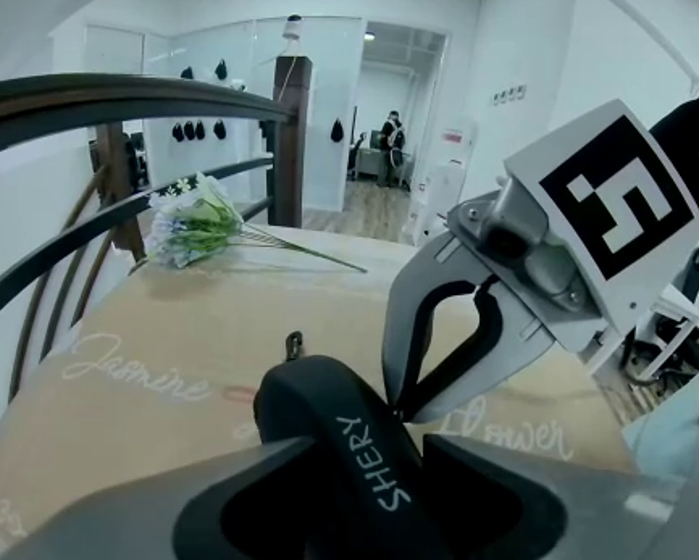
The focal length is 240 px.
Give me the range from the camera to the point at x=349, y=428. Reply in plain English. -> From where the picture was taken, the point at x=349, y=428 is about 0.094 metres away.
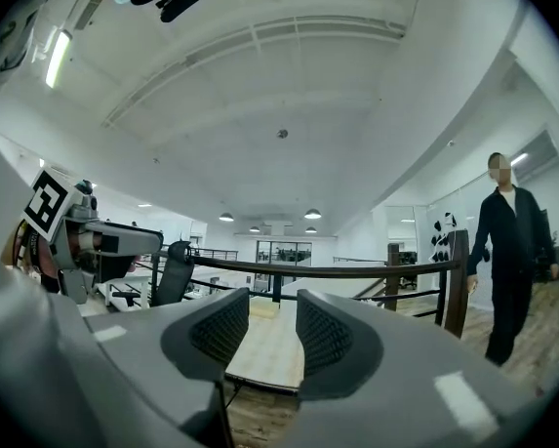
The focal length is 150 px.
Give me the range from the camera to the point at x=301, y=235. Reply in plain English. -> From where the picture was taken, the point at x=301, y=235 is about 6.898 metres away.
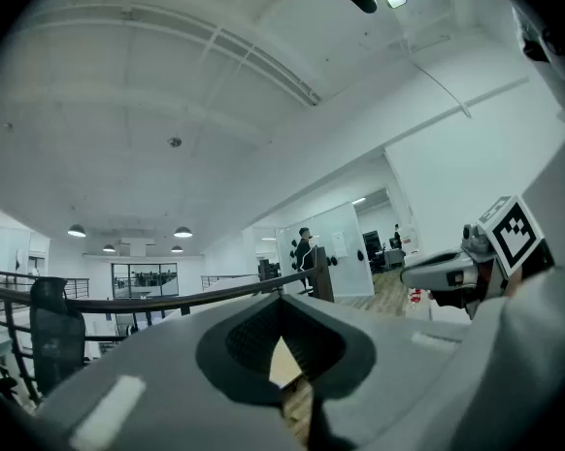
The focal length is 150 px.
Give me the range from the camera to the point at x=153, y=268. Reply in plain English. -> From where the picture was taken, the point at x=153, y=268 is about 4.581 metres away.
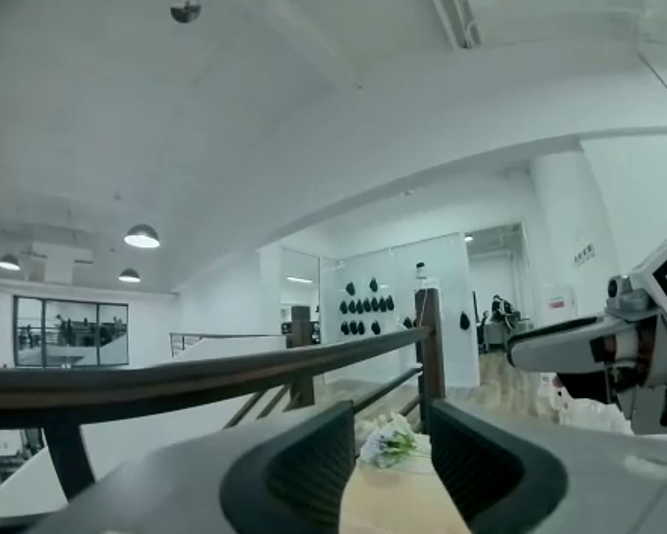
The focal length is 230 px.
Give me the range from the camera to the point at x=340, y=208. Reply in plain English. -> From where the picture was taken, the point at x=340, y=208 is about 2.114 metres away.
